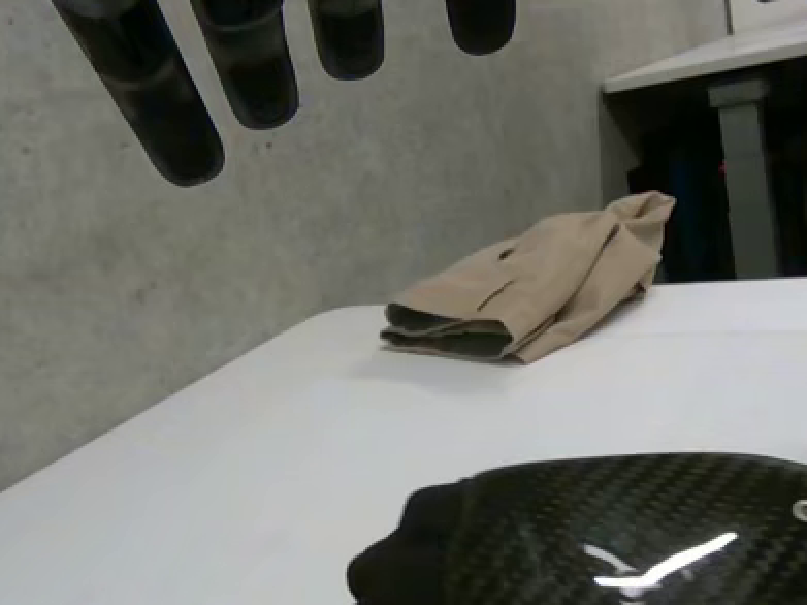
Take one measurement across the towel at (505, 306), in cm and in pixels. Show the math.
Actual span ≈ 25.3 cm
Edges: (419, 350), (662, 228)
Span in the image = √((662 − 419)² + (350 − 228)²) = 272 px
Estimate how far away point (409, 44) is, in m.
1.179
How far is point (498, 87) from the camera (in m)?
1.387
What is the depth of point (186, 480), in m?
0.615
